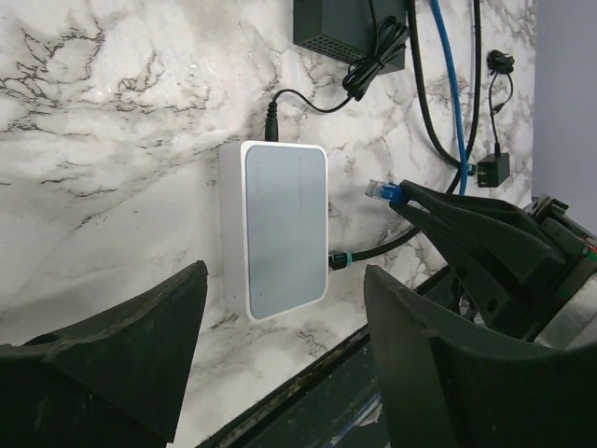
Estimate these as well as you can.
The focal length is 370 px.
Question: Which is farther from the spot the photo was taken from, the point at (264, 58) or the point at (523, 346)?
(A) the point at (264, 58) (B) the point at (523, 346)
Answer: (A) the point at (264, 58)

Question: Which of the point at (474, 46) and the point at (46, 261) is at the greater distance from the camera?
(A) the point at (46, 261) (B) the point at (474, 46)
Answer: (B) the point at (474, 46)

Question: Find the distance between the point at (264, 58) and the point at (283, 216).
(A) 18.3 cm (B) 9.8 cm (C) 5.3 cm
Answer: (B) 9.8 cm

